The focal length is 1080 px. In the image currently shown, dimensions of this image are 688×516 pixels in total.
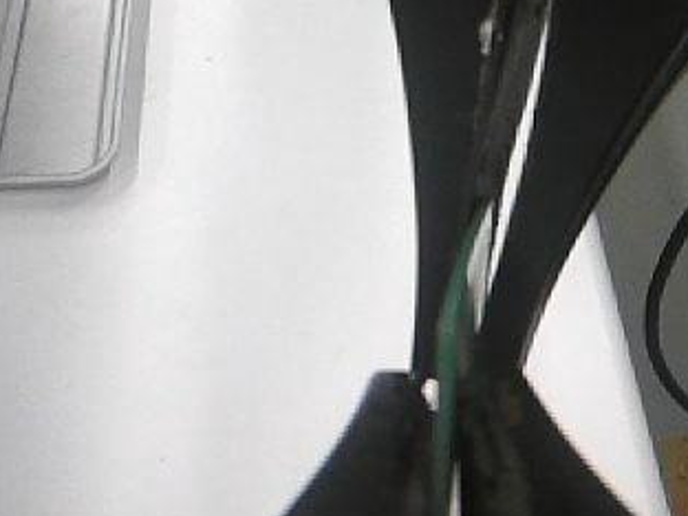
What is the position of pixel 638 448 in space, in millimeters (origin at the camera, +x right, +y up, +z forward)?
(99, -64, 363)

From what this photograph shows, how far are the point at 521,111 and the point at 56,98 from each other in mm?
308

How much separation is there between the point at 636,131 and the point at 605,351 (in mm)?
225

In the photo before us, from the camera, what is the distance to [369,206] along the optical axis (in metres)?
0.42

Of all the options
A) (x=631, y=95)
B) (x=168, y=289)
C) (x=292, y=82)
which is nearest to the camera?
(x=631, y=95)

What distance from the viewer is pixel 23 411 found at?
0.37 m

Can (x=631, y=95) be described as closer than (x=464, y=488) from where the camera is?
No

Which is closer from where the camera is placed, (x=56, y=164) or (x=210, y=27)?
(x=56, y=164)

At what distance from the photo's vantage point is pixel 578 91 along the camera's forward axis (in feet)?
0.54

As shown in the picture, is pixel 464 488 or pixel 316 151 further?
pixel 316 151

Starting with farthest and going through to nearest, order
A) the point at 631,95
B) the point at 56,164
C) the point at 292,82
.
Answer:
the point at 292,82
the point at 56,164
the point at 631,95

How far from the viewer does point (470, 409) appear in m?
0.10

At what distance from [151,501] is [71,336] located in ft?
0.22

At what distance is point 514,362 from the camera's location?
174 mm

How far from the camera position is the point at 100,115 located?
442 mm

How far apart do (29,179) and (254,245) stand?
0.288ft

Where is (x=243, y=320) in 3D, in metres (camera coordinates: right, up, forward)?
(-0.035, -0.022, 0.392)

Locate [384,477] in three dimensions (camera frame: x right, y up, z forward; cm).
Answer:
(0.3, -1.8, 9.0)

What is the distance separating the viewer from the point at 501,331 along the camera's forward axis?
0.563 feet

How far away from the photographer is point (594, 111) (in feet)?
0.54

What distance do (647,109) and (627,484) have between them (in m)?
0.22

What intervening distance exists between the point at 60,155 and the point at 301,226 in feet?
0.32

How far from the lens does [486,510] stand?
9.3cm
